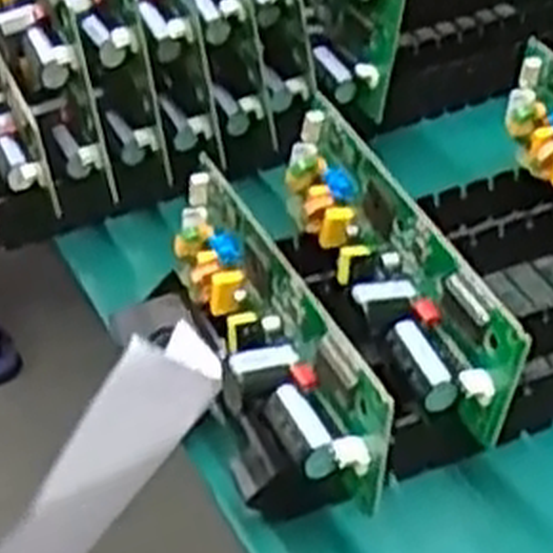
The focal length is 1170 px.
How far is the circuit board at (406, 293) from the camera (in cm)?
50.9
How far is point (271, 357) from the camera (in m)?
0.460
